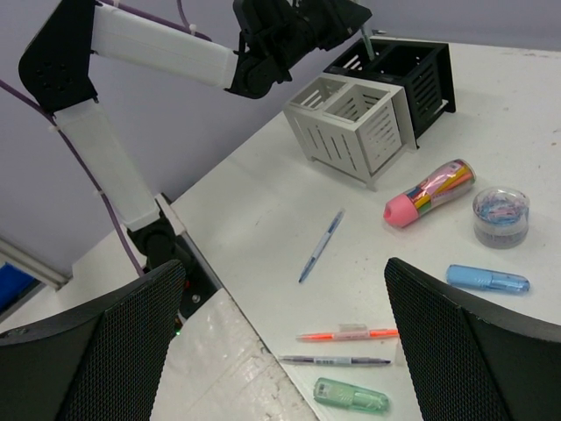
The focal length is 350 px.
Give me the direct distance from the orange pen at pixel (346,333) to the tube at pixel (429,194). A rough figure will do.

22 cm

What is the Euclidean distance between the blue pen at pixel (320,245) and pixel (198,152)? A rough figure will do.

46 cm

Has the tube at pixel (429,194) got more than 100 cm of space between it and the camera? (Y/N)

N

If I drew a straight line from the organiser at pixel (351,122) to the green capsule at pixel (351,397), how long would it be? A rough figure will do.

36 cm

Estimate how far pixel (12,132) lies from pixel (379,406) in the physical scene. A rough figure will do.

76 cm

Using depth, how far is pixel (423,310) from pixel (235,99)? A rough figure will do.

82 cm

